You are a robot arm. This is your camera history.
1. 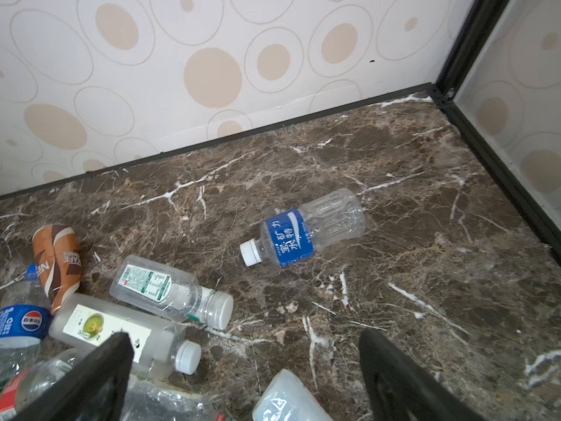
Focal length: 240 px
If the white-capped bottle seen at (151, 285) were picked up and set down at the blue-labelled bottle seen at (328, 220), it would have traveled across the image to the right.
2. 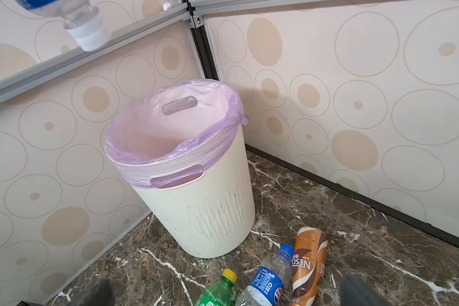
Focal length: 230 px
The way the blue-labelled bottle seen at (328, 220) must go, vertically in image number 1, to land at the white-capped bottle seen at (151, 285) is down.
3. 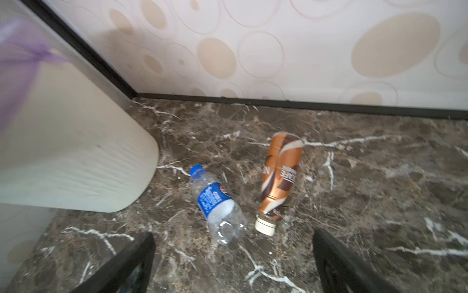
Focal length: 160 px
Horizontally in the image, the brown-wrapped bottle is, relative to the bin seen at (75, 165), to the right.
